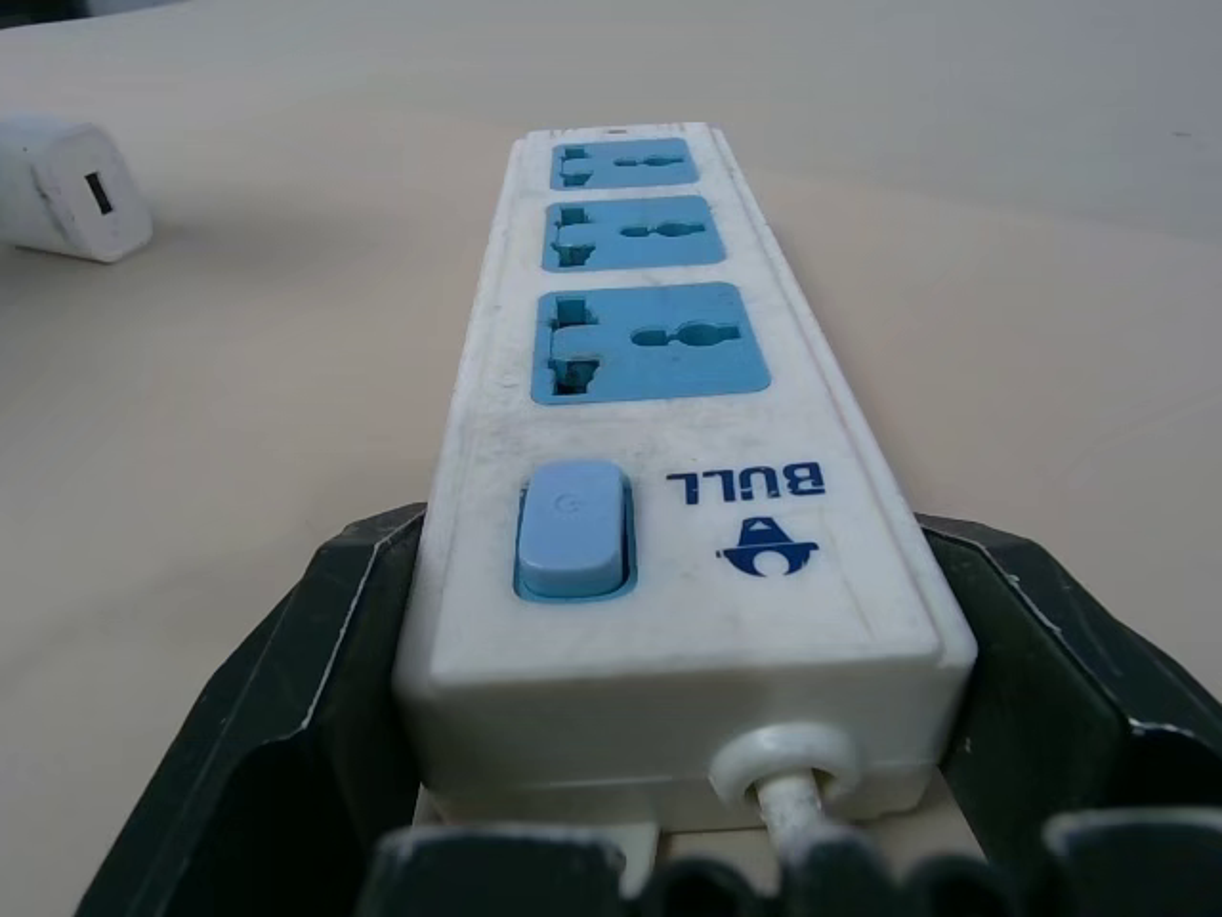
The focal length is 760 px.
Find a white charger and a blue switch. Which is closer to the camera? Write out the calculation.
White charger: at (69, 199), depth ≈ 21.3 cm
Blue switch: at (575, 507), depth ≈ 7.9 cm
Comparison: 7.9 < 21.3
Answer: blue switch
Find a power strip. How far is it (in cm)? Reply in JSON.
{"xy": [680, 597], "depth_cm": 7.4}
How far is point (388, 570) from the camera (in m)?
0.075
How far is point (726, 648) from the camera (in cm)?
6.9
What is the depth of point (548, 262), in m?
0.138
